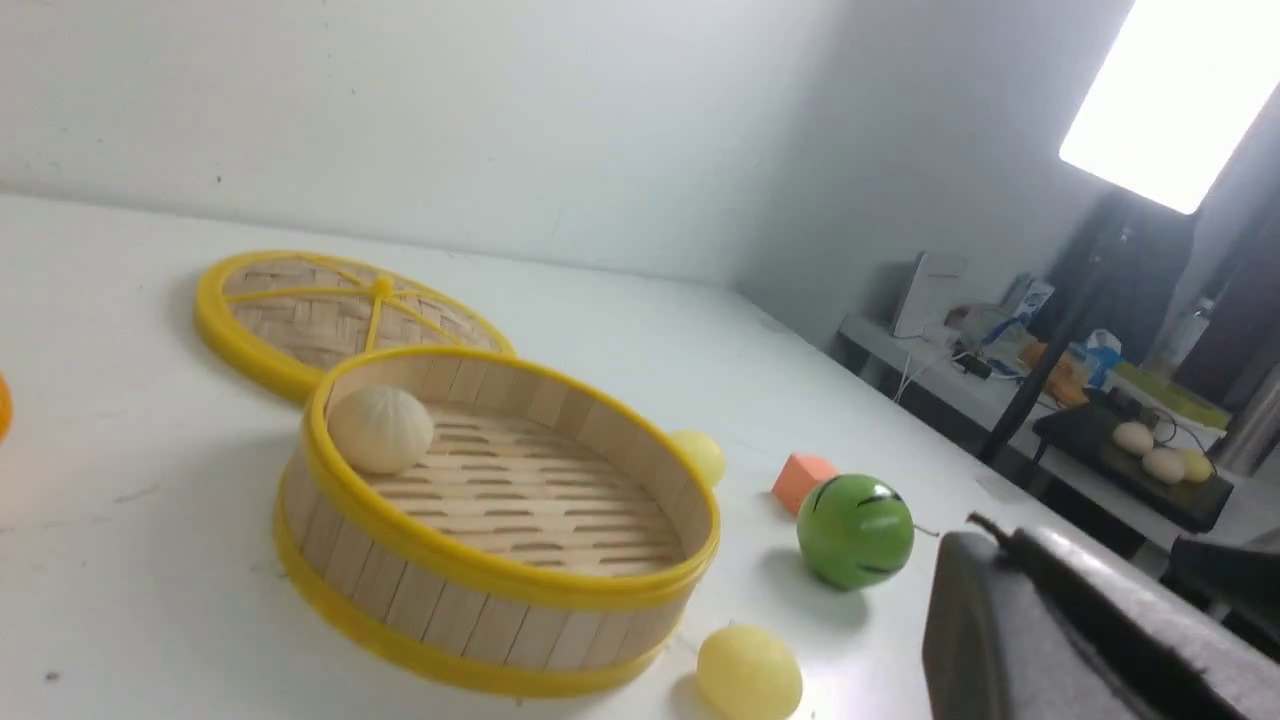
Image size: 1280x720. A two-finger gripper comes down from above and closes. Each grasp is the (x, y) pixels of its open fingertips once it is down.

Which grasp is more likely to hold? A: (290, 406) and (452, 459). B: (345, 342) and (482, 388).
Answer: A

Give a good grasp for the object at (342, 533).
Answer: [[292, 416], [438, 469]]

